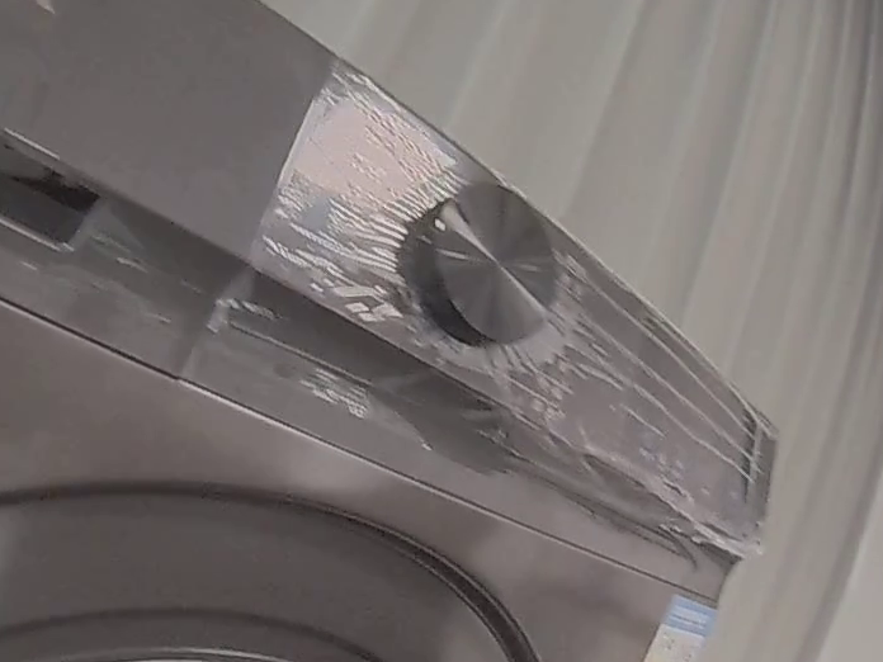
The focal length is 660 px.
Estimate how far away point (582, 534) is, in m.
0.288
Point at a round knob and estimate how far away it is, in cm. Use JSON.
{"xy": [485, 254], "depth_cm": 22.5}
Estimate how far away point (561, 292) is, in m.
0.263
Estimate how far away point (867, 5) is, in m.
1.566
